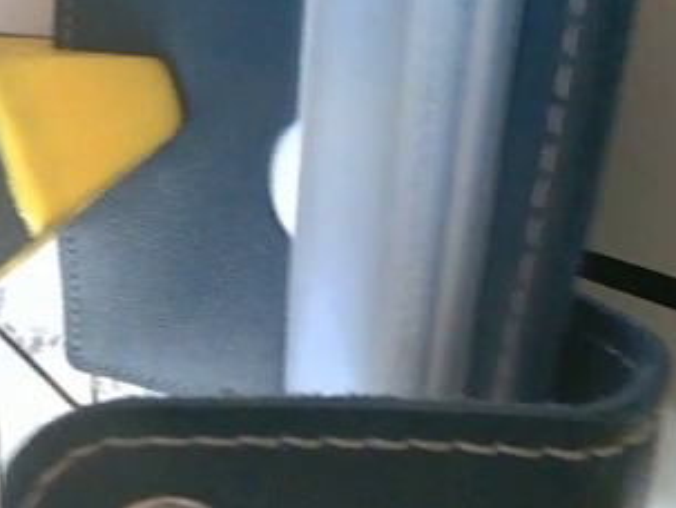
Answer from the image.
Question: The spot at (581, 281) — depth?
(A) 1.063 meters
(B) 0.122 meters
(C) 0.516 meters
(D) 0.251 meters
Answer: B

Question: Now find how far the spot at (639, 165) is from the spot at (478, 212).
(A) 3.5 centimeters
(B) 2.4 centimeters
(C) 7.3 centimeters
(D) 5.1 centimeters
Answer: A

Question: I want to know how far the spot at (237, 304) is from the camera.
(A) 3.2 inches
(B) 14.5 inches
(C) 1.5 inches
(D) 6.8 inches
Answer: D

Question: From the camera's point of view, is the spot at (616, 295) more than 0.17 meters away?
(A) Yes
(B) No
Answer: B

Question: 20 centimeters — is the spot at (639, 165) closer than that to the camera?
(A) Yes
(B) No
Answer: A

